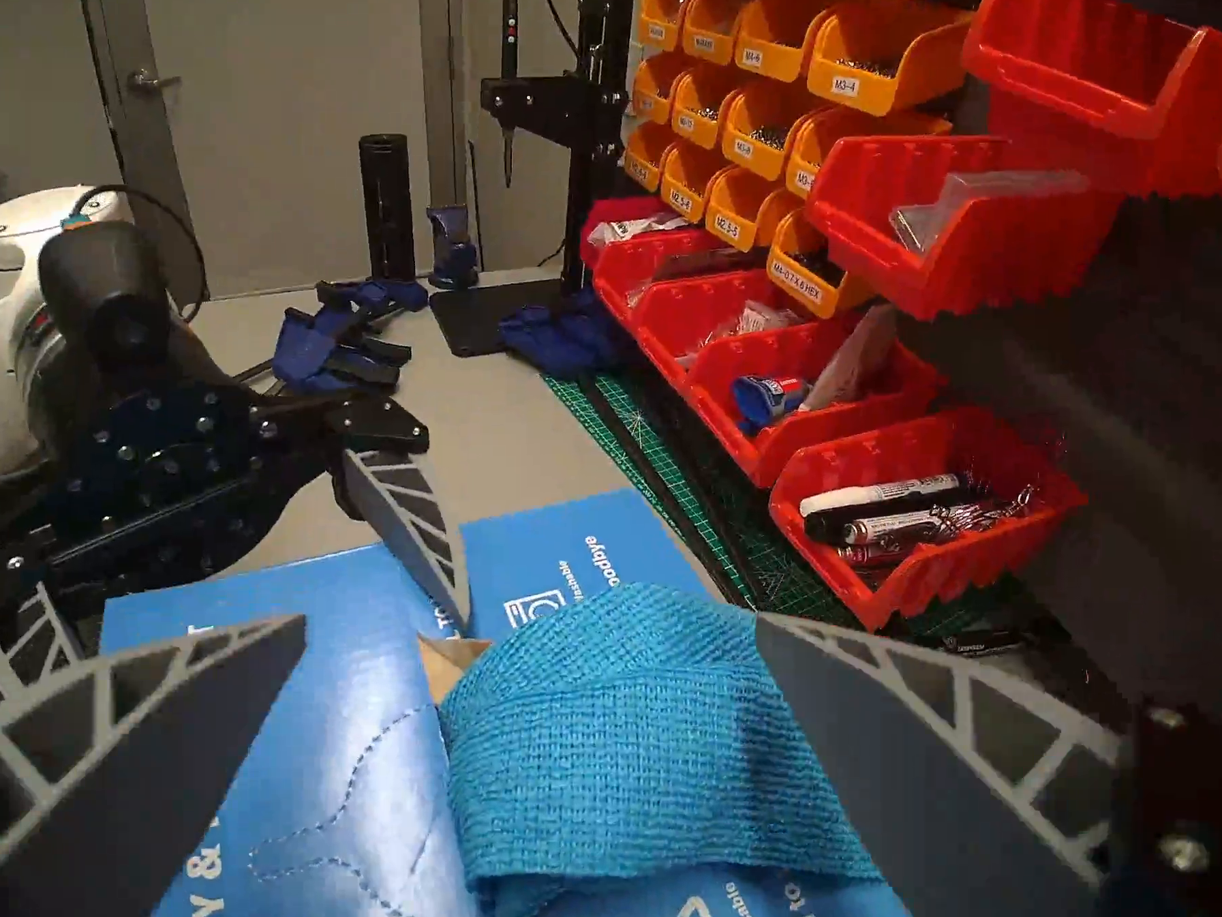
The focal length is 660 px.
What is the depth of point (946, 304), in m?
0.338
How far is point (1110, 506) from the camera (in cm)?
35.5
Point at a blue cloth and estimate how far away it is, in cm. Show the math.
Pixel: (625, 739)
Edges: (632, 585), (669, 868)
Apparent size = √((669 - 632)² + (868 - 585)²) = 285 px
Real size ≈ 5.8 cm
Depth = focal length × real size / apparent size = 660 × 5.8 / 285 = 13.4 cm
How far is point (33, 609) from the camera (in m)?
0.157
